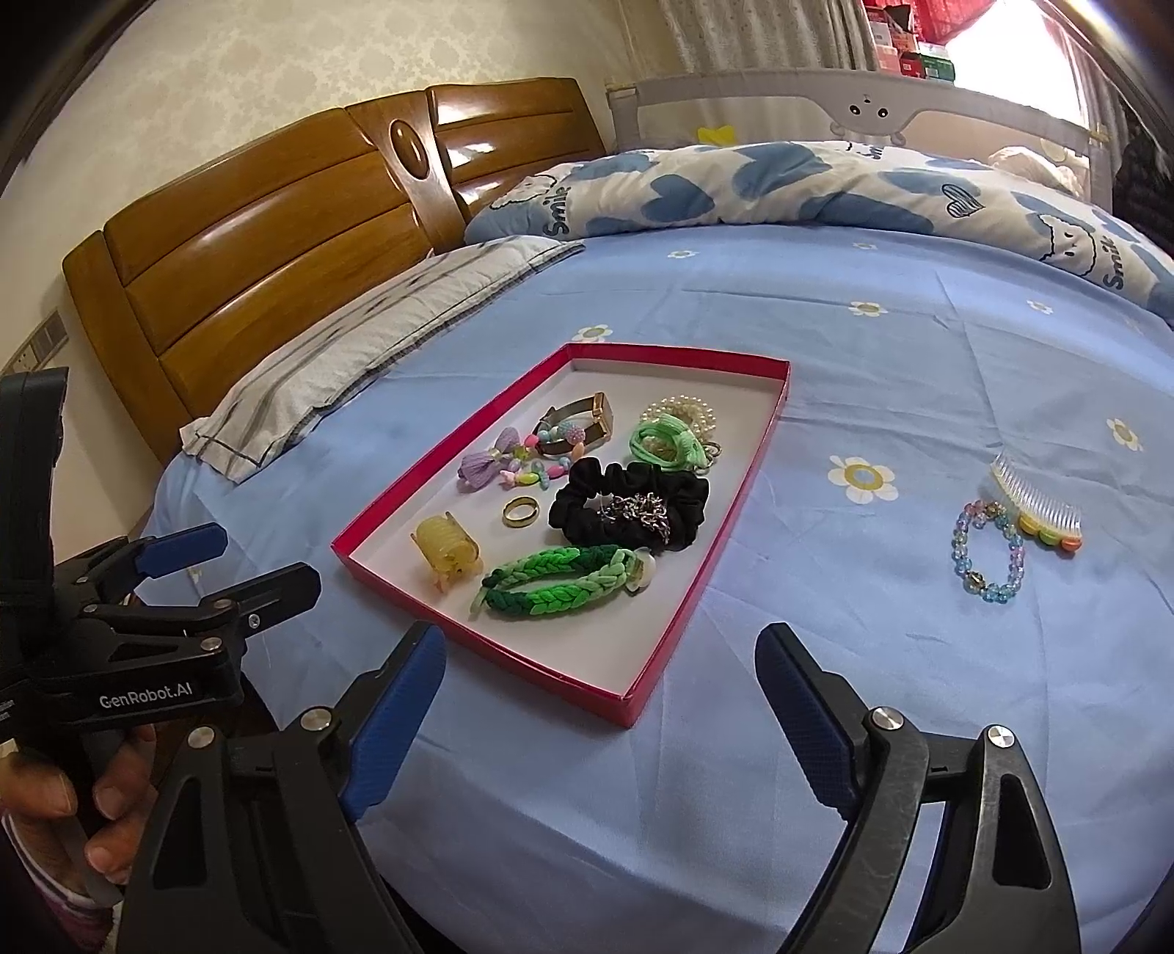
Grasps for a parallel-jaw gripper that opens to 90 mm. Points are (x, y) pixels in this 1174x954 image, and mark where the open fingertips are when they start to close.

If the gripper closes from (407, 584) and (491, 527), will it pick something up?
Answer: Yes

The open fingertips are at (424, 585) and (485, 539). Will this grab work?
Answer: Yes

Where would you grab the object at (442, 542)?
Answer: [[419, 584], [487, 536]]

